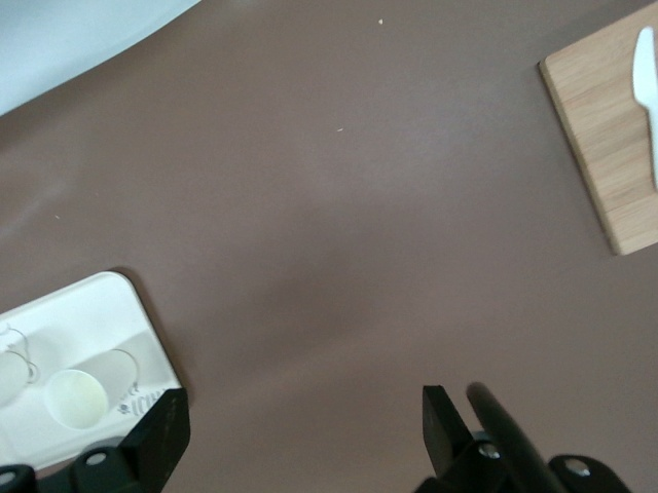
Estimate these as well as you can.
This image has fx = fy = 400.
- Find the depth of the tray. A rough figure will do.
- approx. 52 cm
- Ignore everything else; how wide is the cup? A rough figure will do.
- approx. 7 cm
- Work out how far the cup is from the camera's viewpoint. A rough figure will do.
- approx. 48 cm
